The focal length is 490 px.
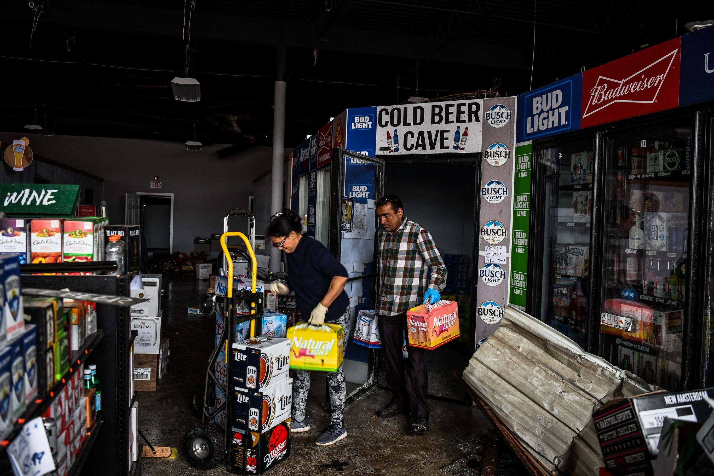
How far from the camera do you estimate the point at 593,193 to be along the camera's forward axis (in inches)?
147

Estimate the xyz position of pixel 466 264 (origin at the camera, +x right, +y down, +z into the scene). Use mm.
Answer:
(1655, 397, 7404)

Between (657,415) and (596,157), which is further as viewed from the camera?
(596,157)

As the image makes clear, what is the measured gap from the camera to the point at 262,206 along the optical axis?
13364 mm

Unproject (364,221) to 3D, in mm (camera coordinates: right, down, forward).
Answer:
(77, -173, 4974)

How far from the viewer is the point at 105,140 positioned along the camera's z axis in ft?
50.8

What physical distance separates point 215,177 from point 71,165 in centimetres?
415

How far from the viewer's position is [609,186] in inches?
146

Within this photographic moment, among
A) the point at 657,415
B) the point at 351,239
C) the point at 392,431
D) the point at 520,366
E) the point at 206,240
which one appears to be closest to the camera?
the point at 657,415

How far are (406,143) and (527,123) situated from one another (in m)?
1.13

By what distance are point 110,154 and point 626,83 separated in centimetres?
1565

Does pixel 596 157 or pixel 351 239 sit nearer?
pixel 596 157

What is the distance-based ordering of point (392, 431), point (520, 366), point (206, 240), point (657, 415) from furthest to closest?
1. point (206, 240)
2. point (392, 431)
3. point (520, 366)
4. point (657, 415)

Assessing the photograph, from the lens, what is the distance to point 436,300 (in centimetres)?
387

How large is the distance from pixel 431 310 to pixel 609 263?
1.41 metres

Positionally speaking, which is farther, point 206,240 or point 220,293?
point 206,240

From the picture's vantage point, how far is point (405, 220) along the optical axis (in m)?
4.14

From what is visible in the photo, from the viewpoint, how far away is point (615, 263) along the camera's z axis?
373cm

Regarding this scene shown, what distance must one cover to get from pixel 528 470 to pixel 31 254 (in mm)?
2897

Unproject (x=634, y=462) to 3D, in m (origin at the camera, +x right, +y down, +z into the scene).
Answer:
(1.07, 0.87, 1.89)

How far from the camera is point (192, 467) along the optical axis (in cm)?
329

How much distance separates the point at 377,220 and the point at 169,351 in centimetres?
326

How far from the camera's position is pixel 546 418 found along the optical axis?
2.97 meters
